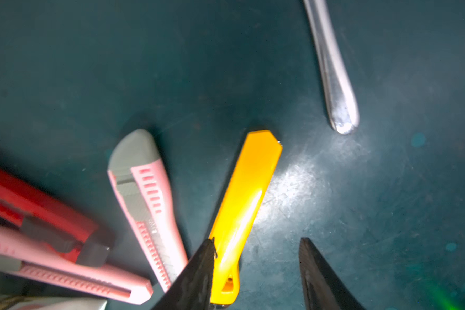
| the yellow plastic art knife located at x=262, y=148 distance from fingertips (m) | 0.055 |
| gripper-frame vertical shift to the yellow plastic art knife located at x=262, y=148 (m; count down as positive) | -0.037 |
